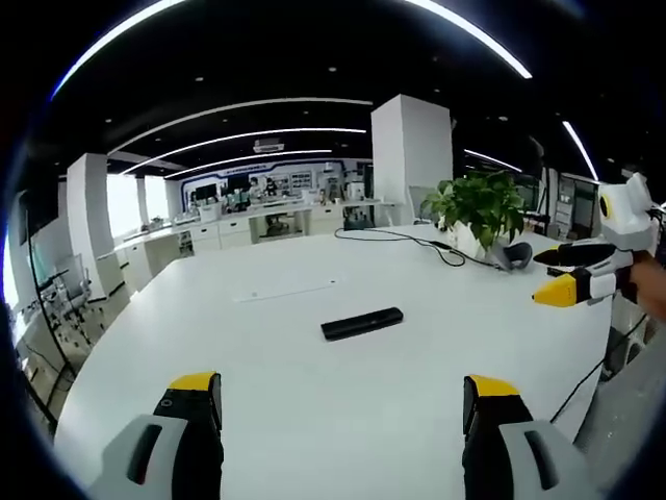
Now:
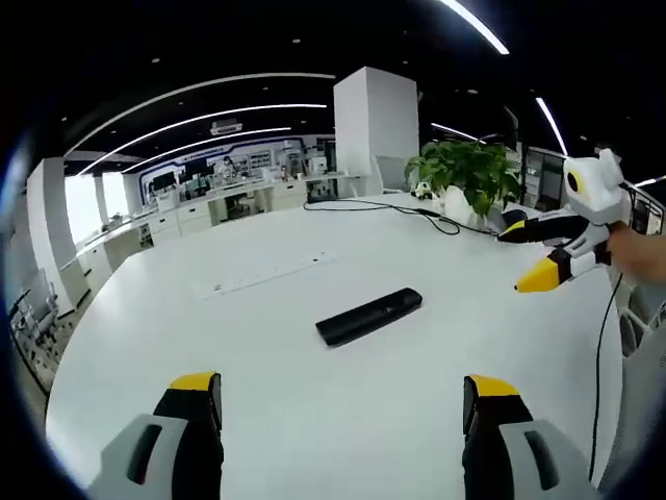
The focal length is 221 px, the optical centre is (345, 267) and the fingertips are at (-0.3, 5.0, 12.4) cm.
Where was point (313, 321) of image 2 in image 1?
[320, 325]
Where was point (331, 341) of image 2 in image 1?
[330, 337]
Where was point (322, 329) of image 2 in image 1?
[325, 329]
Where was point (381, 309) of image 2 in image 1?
[369, 321]
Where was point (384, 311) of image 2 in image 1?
[370, 322]
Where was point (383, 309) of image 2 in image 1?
[370, 321]
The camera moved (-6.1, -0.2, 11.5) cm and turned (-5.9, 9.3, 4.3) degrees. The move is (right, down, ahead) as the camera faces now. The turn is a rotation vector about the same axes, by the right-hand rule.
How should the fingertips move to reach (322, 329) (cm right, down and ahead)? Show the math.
In image 1: (325, 329)
Lens distortion: small
Without the rotation = (325, 329) rotated by (5.9, -9.3, -4.3) degrees = (293, 309)
Parallax in x = 293 - 322 = -29 px
Pixels from centre = 293 - 345 = -52 px
Depth = (focal length · move right - pixels from centre · move ahead) / parallax = (221 · (-6.1) - (-52) · 11.5) / (-29) = (-1348.1 - (-598)) / (-29) = -750.1 / (-29) = 25.9 cm
Right of the camera ≈ -2.8 cm
Down from the camera ≈ 7.5 cm
From the fingertips = (right, down, depth) - fingertips = (-2.8, 7.5, 25.9) - (-0.3, 5.0, 12.4) = (-2.5, 2.5, 13.5) cm
If I closed now, would that point be between the fingertips? no
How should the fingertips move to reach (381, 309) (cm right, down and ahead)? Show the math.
In image 1: (369, 321)
Lens distortion: small
Without the rotation = (369, 321) rotated by (5.9, -9.3, -4.3) degrees = (336, 297)
Parallax in x = 336 - 381 = -45 px
Pixels from centre = 336 - 345 = -9 px
Depth = (focal length · move right - pixels from centre · move ahead) / parallax = (221 · (-6.1) - (-9) · 11.5) / (-45) = (-1348.1 - (-103.5)) / (-45) = -1244.6 / (-45) = 27.7 cm
Right of the camera ≈ 4.7 cm
Down from the camera ≈ 5.4 cm
From the fingertips = (right, down, depth) - fingertips = (4.7, 5.4, 27.7) - (-0.3, 5.0, 12.4) = (5.0, 0.4, 15.3) cm
If I closed now, would that point be between the fingertips? no
